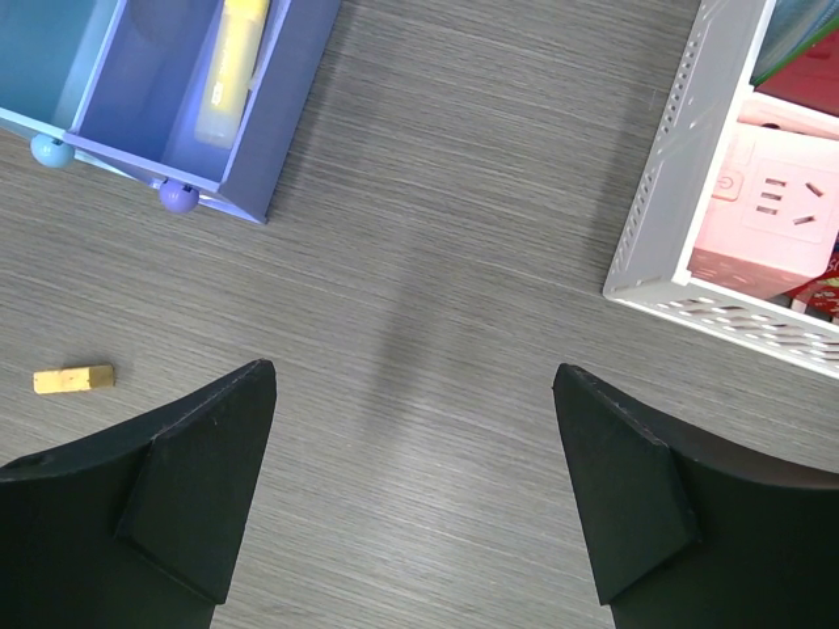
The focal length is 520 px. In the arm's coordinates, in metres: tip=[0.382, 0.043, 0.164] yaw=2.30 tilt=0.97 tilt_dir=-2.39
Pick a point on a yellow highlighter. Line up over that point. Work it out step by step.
Yellow highlighter: pixel (214, 125)
Where the gripper would land: (426, 369)
Offset right in the picture ≈ -0.120 m
Offset up in the picture ≈ 0.137 m
Picture right, in the arm's axes = (cos(yaw), sin(yaw)) = (cos(2.30), sin(2.30)) = (-0.666, 0.746)
Picture up, in the arm's axes = (-sin(yaw), cos(yaw)) = (-0.746, -0.666)
Move = offset right × picture right + offset up × picture up = -0.120 × (-0.666, 0.746) + 0.137 × (-0.746, -0.666) = (-0.022, -0.181) m
New position = tip + move = (0.382, 0.043) + (-0.022, -0.181) = (0.360, -0.138) m
Distance to move = √((-0.022)² + (-0.181)²) = 0.182 m
Lined up to begin with (within 0.02 m)? 0.182 ≥ 0.02, so no
